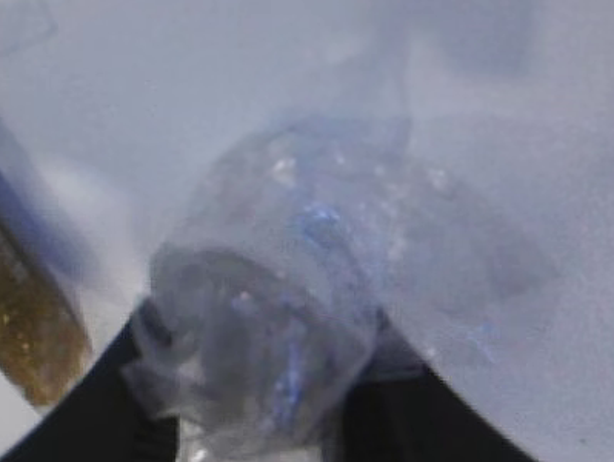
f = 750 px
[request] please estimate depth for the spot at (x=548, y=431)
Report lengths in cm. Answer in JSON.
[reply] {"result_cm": 14.5}
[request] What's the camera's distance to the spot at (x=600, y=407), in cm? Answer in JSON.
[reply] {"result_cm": 14.1}
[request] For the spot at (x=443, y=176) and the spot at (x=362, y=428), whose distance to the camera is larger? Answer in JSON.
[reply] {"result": "spot at (x=443, y=176)"}
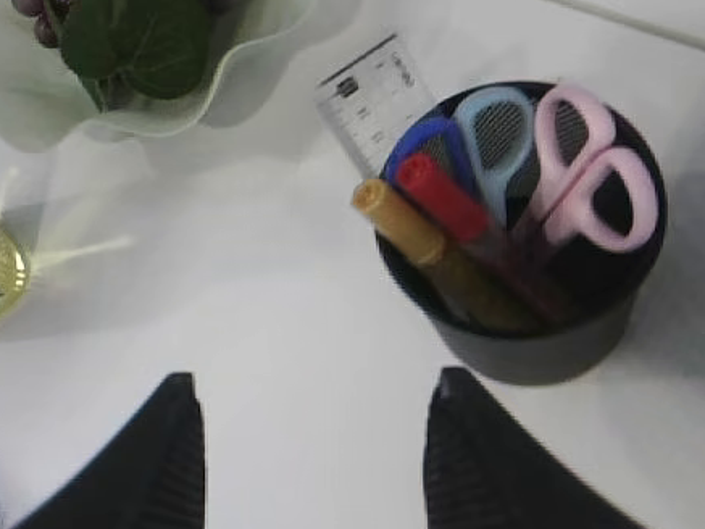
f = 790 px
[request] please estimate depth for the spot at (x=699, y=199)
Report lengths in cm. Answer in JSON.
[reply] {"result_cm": 32.0}
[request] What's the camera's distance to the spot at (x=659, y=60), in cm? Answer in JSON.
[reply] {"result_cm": 34.1}
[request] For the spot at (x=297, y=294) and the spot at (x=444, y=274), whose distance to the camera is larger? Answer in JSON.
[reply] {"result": "spot at (x=297, y=294)"}
